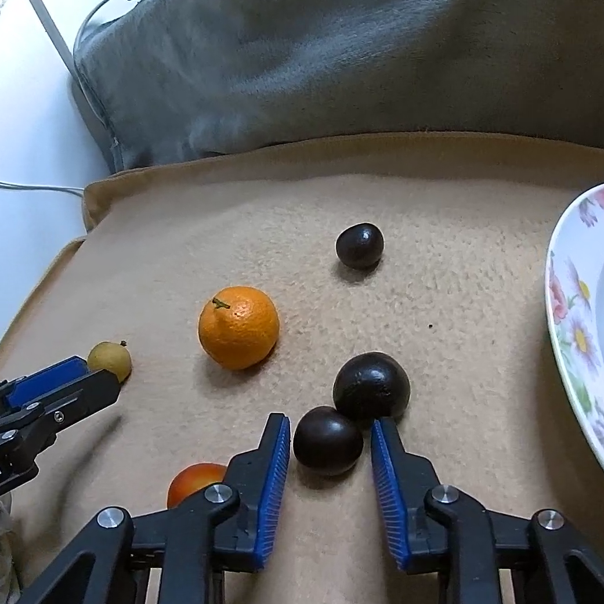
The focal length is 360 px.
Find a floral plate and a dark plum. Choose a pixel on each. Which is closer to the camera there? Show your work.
Floral plate: at (591, 370), depth ≈ 9.1 cm
Dark plum: at (327, 440), depth ≈ 11.4 cm
Depths: 9.1 < 11.4
Closer: floral plate
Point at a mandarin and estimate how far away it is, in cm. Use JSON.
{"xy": [238, 328], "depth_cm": 14.3}
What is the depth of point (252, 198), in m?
0.24
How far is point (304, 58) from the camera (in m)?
0.17
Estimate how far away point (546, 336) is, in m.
0.12
